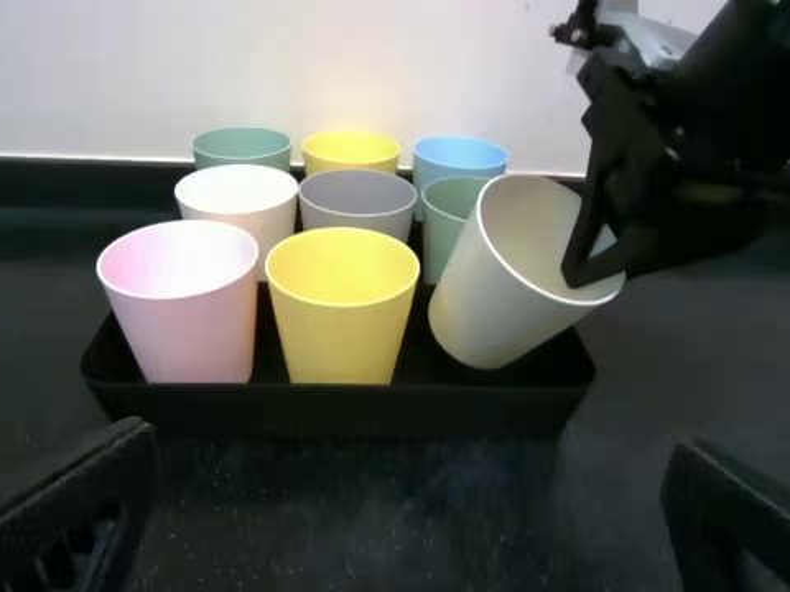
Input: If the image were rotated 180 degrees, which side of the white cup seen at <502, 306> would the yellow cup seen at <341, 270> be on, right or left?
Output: Right
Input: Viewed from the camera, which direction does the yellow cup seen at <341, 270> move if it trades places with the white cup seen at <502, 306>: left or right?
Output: Right
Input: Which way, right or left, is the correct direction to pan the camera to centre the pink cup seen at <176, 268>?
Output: Left
